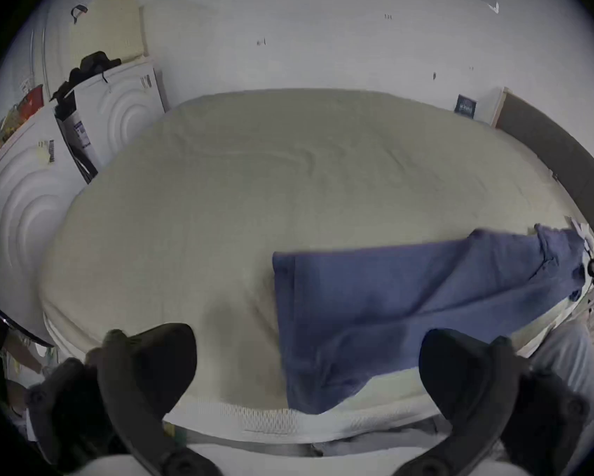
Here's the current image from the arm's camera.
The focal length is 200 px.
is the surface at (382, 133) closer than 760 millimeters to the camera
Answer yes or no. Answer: yes
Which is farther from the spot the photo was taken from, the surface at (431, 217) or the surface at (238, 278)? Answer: surface at (431, 217)
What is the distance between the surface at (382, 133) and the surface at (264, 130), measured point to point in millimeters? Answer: 281
